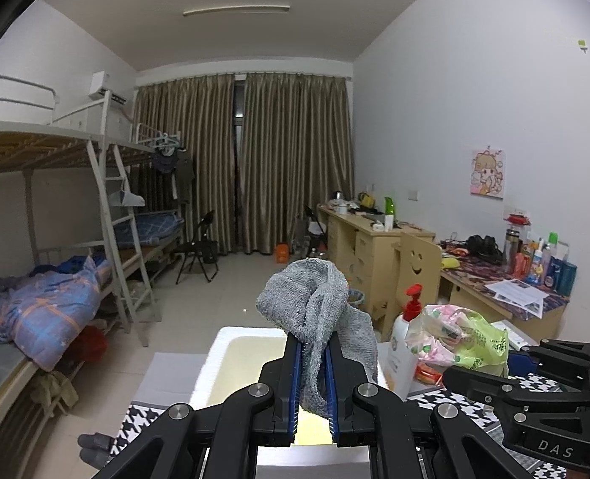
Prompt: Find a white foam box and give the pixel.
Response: (242, 360)

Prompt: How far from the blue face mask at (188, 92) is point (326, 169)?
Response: Can't see any blue face mask

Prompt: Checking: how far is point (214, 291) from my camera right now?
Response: 2.56 metres

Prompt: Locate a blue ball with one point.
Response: Not in view

